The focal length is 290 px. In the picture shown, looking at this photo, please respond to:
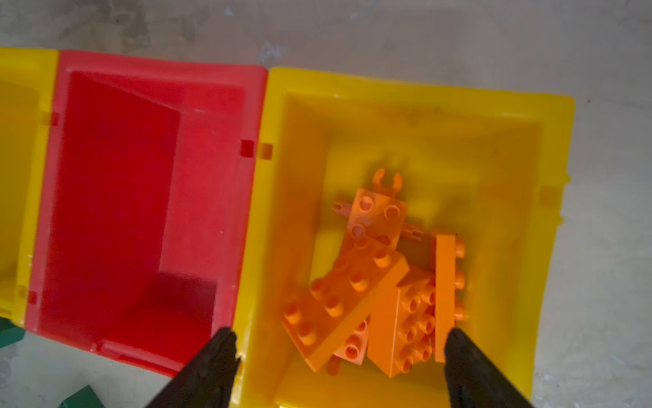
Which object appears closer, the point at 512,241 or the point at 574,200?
the point at 512,241

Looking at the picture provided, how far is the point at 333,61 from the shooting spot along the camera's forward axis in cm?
19.5

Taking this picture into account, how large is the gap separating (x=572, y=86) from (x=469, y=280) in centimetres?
12.4

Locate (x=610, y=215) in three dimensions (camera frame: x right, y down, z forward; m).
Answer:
(0.165, 0.006, 0.158)

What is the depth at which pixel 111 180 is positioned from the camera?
184 millimetres

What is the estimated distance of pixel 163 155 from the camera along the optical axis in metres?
0.22

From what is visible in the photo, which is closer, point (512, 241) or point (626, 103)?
point (512, 241)

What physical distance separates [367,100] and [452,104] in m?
0.03

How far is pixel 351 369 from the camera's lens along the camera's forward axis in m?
0.19

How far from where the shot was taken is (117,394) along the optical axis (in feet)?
0.83

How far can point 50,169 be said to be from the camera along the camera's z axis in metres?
0.16

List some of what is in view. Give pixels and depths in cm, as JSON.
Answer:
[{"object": "orange bricks", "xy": [361, 291], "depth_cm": 15.6}]

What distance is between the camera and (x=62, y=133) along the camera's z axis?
0.15m

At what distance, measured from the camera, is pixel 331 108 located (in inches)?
5.18

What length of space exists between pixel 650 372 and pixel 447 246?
137 millimetres

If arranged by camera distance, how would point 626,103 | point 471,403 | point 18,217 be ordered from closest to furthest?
point 471,403 → point 626,103 → point 18,217

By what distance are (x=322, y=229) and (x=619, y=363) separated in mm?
187

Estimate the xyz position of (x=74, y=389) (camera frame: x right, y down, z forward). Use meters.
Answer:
(-0.215, 0.148, 0.266)
